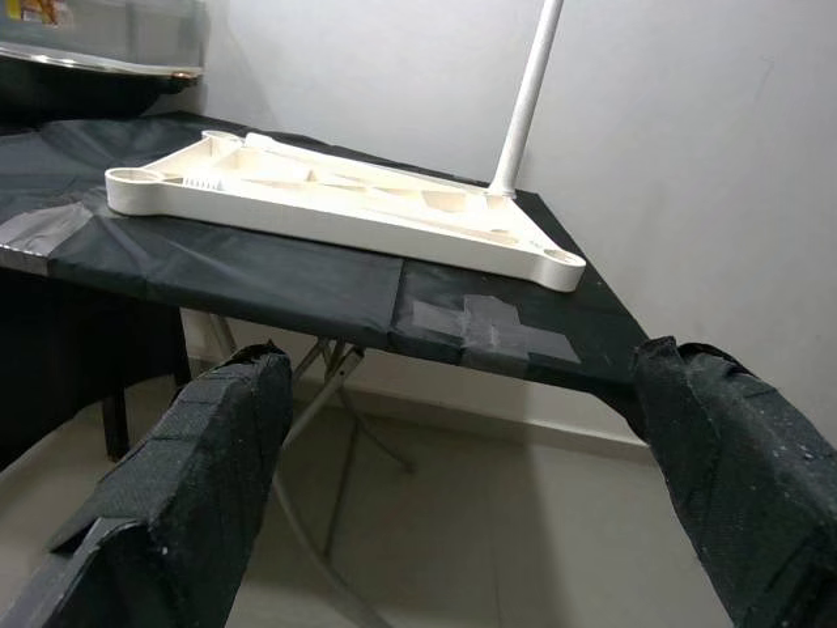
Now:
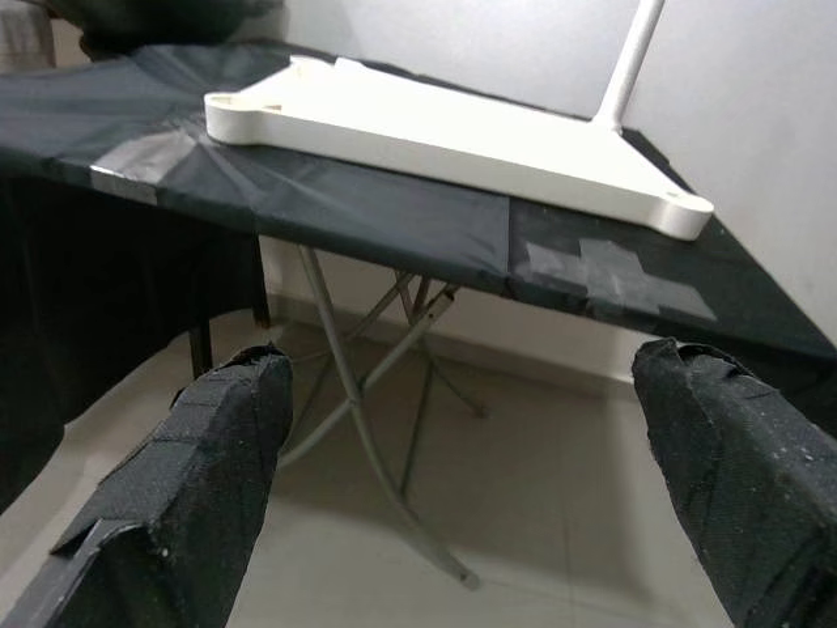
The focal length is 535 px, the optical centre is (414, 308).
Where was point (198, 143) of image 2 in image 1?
[95, 215]
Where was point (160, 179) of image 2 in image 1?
[51, 251]
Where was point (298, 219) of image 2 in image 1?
[191, 285]
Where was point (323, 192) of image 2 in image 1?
[220, 259]
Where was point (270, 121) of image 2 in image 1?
[171, 193]
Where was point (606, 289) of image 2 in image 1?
[482, 340]
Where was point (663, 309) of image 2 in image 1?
[533, 355]
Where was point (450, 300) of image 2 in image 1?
[360, 357]
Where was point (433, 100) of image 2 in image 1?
[339, 169]
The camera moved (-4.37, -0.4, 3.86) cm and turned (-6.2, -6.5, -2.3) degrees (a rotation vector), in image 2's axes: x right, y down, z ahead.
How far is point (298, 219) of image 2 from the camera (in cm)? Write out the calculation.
Match in image 1: (191, 285)
Lens distortion: small
Corrected for the turn = (191, 285) rotated by (6.2, 6.5, 2.3) degrees = (259, 221)
Shift in x = 259 − 298 = -39 px
Pixels from centre = 259 − 414 = -155 px
Depth = (focal length × move right − pixels from centre × move ahead) / shift = (535 × (-4.37) − (-155) × 3.86) / (-39) = (-2337.95 − (-598.3)) / (-39) = -1739.65 / (-39) = 44.6 cm
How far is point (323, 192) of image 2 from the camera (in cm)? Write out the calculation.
Match in image 1: (220, 259)
Lens distortion: small
Corrected for the turn = (220, 259) rotated by (6.2, 6.5, 2.3) degrees = (287, 196)
Shift in x = 287 − 323 = -36 px
Pixels from centre = 287 − 414 = -127 px
Depth = (focal length × move right − pixels from centre × move ahead) / shift = (535 × (-4.37) − (-127) × 3.86) / (-36) = (-2337.95 − (-490.22)) / (-36) = -1847.73 / (-36) = 51.3 cm
